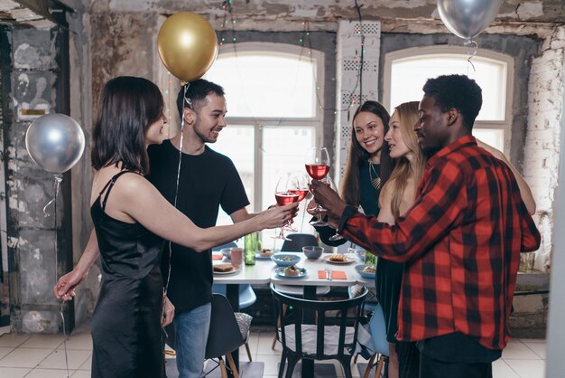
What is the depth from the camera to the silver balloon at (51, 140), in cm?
233.0
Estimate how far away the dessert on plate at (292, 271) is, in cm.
304.7
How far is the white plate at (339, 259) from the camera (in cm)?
347.1
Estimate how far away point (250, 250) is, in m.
3.293
